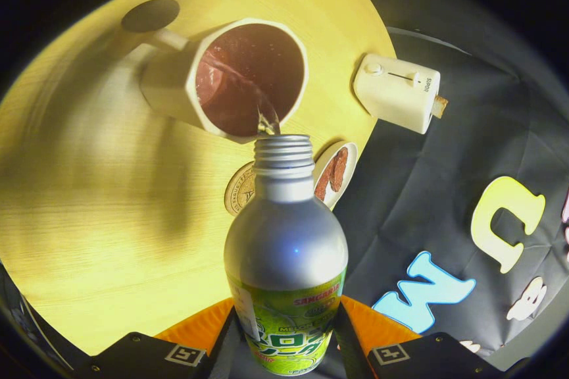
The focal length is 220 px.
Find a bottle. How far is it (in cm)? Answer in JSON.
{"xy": [287, 243], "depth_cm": 8.3}
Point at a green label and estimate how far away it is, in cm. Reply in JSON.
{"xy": [284, 317], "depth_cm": 9.2}
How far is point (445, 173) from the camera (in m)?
0.53
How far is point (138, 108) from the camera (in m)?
0.13
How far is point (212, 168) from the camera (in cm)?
22.8
